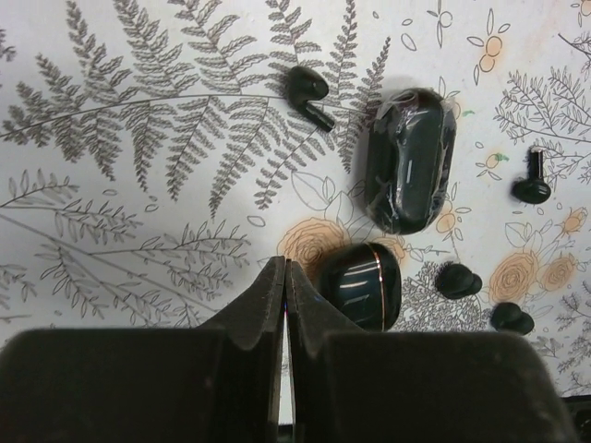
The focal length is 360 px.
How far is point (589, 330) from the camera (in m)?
0.288
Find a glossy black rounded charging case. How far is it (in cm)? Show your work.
Pixel: (413, 129)
Endpoints: (397, 233), (419, 89)
Apparent size = √((419 - 397)² + (233 - 89)²) = 146 px
Actual size ≈ 6.3 cm
Distance from the camera = focal length · actual size / apparent size = 360 · 6.3 / 146 = 15.5 cm
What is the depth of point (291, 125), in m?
0.158
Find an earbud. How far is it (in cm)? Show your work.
Pixel: (307, 85)
Endpoints: (299, 111), (326, 84)
Apparent size = √((326 - 299)² + (111 - 84)²) = 38 px
Actual size ≈ 1.6 cm
Distance from the camera = focal length · actual size / apparent size = 360 · 1.6 / 38 = 15.2 cm
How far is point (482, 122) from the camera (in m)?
0.188
